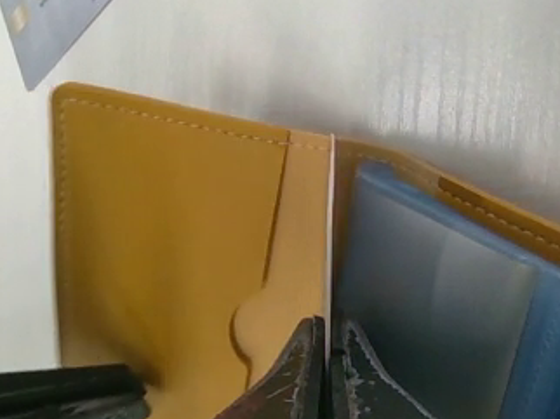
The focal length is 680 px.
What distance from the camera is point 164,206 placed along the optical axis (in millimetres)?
166

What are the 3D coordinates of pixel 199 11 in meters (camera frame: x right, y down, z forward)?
(-0.023, -0.056, 0.199)

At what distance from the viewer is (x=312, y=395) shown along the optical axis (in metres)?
0.10

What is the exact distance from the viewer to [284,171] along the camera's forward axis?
0.494ft

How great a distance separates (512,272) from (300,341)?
4.0 cm

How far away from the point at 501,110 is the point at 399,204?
2.9 centimetres

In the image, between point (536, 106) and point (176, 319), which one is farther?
point (176, 319)

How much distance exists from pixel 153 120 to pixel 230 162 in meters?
0.02

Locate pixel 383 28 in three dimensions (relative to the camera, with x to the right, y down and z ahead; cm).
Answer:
(2.4, -4.1, 15.5)

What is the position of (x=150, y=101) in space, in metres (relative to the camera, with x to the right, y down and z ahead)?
(-0.029, -0.024, 0.159)

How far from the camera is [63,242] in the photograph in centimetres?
18.2

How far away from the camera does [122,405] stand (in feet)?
0.58

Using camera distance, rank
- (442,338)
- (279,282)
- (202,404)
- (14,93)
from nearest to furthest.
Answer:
(442,338), (279,282), (202,404), (14,93)

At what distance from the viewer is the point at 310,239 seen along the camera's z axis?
0.15m

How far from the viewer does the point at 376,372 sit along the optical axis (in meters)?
0.11

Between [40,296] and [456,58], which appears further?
[40,296]

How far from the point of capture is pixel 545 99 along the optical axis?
129 millimetres

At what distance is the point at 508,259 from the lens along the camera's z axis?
0.11m

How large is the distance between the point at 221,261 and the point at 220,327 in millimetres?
18

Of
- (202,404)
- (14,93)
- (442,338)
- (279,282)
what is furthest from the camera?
(14,93)

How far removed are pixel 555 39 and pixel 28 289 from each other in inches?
9.40

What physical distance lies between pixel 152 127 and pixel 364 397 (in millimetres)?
89

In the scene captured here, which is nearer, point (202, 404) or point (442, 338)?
point (442, 338)
